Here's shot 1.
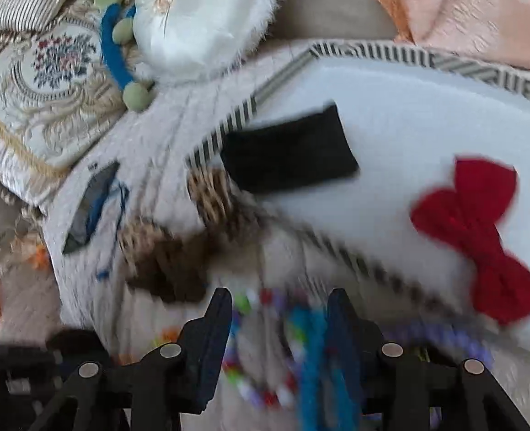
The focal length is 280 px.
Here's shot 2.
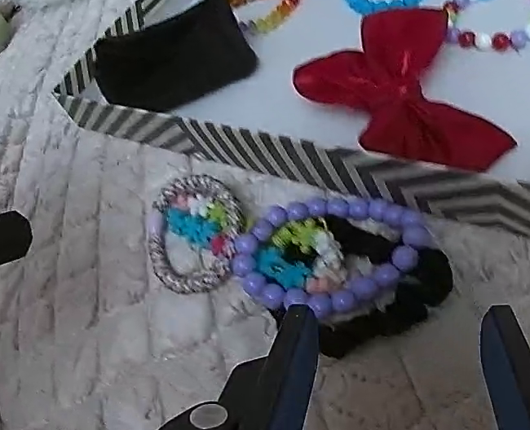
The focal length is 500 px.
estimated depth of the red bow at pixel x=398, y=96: 21 centimeters.
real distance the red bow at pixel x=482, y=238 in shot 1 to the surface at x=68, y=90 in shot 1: 73 centimeters.
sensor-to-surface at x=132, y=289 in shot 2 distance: 24 centimeters.
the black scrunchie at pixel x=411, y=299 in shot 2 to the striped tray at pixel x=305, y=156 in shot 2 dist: 7 centimeters.
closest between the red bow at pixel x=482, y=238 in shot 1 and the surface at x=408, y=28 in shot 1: The red bow at pixel x=482, y=238 in shot 1.
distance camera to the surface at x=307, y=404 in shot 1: 12 centimeters.
